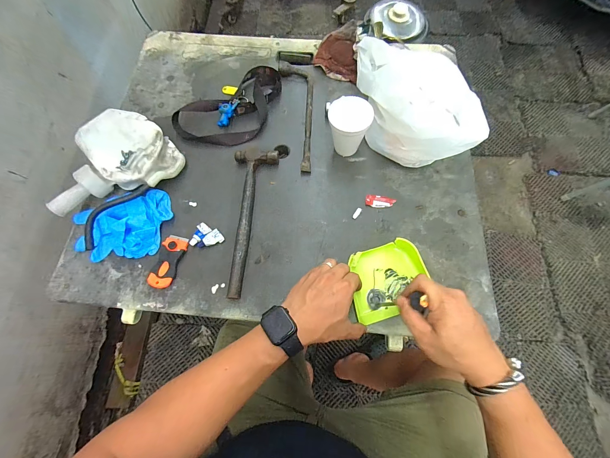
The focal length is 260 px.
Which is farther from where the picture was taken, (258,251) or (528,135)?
(528,135)

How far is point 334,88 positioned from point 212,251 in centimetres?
45.6

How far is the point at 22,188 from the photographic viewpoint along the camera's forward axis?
737 millimetres

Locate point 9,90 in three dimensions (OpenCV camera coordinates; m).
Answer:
(-0.797, -0.375, 0.713)

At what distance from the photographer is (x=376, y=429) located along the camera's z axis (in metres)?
0.459

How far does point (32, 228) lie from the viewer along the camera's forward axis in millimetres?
763

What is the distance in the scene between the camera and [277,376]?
52.7cm

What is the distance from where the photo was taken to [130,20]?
1.079 m

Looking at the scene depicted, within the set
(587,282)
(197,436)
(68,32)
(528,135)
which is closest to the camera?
(197,436)

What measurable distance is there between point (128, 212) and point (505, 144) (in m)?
1.577

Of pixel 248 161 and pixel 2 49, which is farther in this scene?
pixel 2 49

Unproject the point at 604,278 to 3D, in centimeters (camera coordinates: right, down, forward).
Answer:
(120.5, 19.9, 106.4)

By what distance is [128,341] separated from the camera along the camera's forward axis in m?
1.144

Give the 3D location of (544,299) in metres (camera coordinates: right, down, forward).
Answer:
(0.944, 0.278, 1.040)

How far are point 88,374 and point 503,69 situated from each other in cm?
243.3

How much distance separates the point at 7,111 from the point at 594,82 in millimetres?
2481

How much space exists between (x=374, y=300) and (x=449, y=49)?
0.645m

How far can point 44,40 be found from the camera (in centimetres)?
79.0

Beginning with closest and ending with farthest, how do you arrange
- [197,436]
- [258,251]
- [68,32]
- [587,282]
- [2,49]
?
[197,436]
[258,251]
[2,49]
[68,32]
[587,282]

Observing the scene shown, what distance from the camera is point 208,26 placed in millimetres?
2011

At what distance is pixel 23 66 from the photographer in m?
0.748

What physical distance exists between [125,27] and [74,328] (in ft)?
3.791

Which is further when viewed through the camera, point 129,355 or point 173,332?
point 129,355
